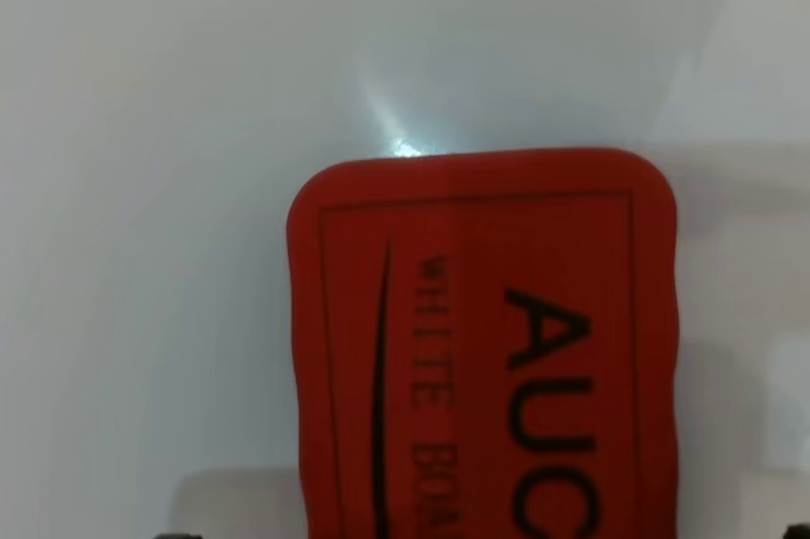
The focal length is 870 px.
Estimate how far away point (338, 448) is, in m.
0.119
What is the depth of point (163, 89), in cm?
13.7
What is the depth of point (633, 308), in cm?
11.4
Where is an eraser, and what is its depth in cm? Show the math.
Pixel: (488, 416)
Edge pixels: (299, 423), (674, 417)
Apparent span = √((674 - 299)² + (423 - 417)²) = 375 px
Physical span ≈ 5.1 cm
Distance = focal length × physical span / apparent span = 870 × 5.1 / 375 = 11.8 cm
